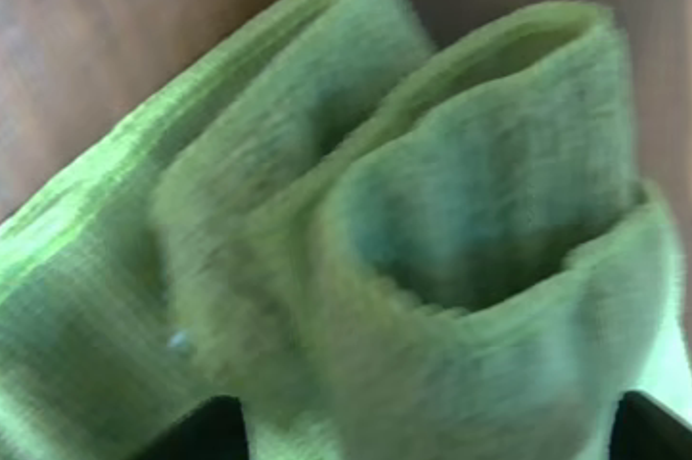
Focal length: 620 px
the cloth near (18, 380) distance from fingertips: 5.6 centimetres
